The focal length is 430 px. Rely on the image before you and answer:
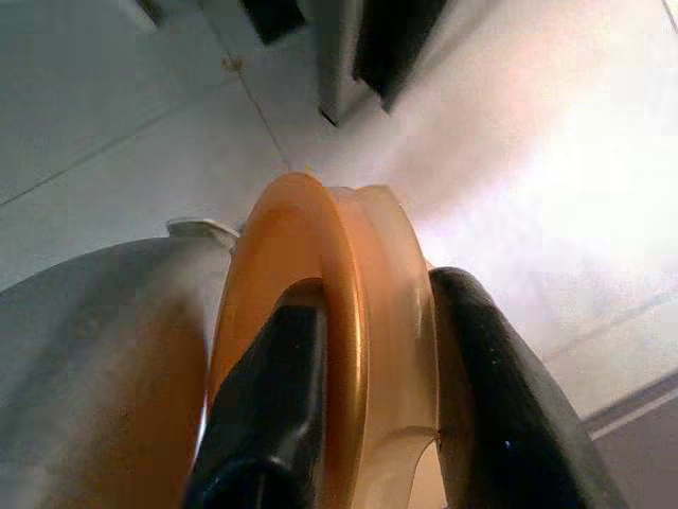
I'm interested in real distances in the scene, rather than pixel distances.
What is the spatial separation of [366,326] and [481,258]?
1.922 ft

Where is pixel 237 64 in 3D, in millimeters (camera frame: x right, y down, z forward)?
(-140, -257, 594)

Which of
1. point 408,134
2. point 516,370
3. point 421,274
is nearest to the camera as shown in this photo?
point 516,370

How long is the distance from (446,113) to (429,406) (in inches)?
22.75

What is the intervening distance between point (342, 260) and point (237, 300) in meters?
0.101

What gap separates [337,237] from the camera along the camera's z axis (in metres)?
0.086

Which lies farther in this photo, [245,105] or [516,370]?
[245,105]

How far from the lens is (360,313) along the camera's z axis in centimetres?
7.6

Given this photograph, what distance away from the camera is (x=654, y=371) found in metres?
0.624

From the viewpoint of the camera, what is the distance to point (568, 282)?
2.061 ft

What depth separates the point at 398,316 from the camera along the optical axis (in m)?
0.081

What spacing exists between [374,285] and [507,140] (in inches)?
23.45

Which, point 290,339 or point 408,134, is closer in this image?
point 290,339

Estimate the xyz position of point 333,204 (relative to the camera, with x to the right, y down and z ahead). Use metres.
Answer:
(-0.001, -0.010, 0.093)

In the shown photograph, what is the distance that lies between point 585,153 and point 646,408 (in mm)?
384

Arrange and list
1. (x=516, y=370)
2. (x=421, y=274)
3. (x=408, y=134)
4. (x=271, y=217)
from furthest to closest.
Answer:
(x=408, y=134) → (x=271, y=217) → (x=421, y=274) → (x=516, y=370)

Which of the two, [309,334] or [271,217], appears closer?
[309,334]

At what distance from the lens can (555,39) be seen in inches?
23.24

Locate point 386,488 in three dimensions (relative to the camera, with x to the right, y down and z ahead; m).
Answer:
(0.009, 0.046, 0.081)

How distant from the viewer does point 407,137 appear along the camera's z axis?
0.597m

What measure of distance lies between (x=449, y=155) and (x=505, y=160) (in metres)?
0.082

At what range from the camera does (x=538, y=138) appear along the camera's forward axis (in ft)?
1.987

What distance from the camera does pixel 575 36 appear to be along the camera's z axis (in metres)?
0.591
